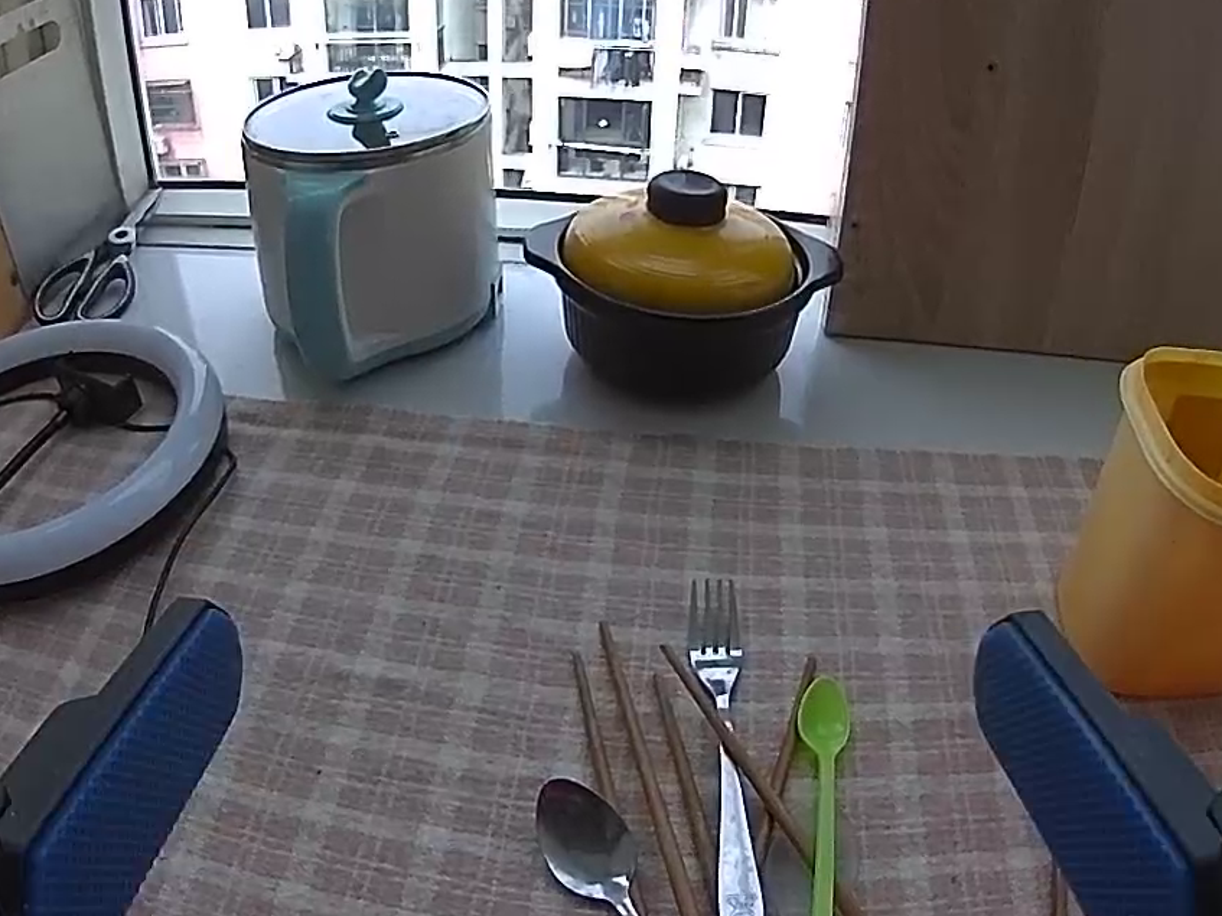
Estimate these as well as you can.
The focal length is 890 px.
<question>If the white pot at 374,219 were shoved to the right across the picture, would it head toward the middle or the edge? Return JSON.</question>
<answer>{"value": "the middle"}</answer>
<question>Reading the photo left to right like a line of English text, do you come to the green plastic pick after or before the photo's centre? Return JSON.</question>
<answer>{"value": "after"}</answer>
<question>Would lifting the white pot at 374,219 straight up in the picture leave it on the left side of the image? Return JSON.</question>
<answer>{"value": "yes"}</answer>
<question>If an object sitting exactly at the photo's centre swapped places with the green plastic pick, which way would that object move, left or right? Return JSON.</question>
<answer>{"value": "right"}</answer>
